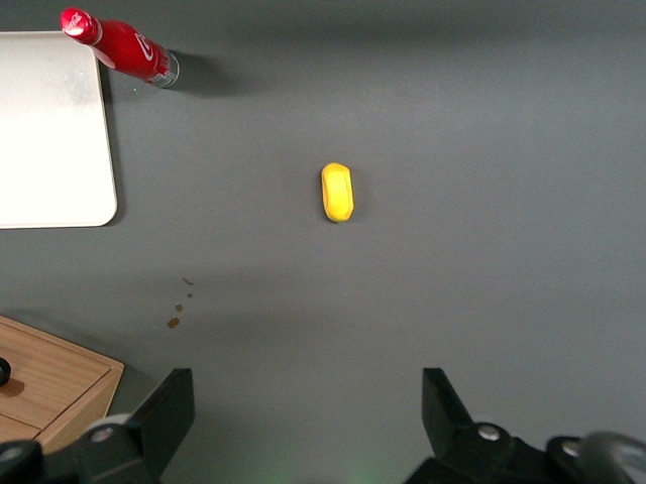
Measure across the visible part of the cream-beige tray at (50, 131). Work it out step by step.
Physical span ≈ 27.4 cm
Edges: (59, 31), (59, 227)
Span in the image = 227 − 31 = 196 px
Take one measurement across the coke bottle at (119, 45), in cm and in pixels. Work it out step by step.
Physical span ≈ 5.1 cm
Edges: (106, 65), (132, 27)
Span in the image = √((132 − 106)² + (65 − 27)²) = 46 px
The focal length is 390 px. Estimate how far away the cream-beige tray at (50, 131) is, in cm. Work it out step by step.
Depth = focal length × physical span / span in the image = 390 × 27.4 / 196 = 54.5 cm
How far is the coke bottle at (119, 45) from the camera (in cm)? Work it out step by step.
Depth = focal length × physical span / span in the image = 390 × 5.1 / 46 = 43.2 cm
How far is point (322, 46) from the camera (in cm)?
53.6
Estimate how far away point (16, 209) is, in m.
0.575
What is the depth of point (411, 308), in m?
0.616
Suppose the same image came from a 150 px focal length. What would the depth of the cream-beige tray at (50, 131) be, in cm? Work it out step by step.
Depth = focal length × physical span / span in the image = 150 × 27.4 / 196 = 21.0 cm
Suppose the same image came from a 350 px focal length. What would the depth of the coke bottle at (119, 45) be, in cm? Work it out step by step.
Depth = focal length × physical span / span in the image = 350 × 5.1 / 46 = 38.8 cm
